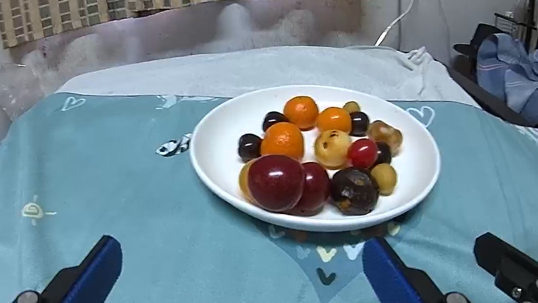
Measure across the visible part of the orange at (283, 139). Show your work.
Real size: about 3.8 cm
Edge pixels: (264, 137), (304, 143)
Apparent size = sqrt((304 - 264)^2 + (143 - 137)^2) = 40 px
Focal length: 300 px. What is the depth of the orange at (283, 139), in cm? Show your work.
Depth = focal length * real size / apparent size = 300 * 3.8 / 40 = 28.5 cm
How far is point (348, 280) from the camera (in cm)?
19.0
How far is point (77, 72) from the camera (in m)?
1.096
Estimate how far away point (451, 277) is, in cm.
17.0
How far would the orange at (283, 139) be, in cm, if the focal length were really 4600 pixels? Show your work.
Depth = focal length * real size / apparent size = 4600 * 3.8 / 40 = 437.0 cm
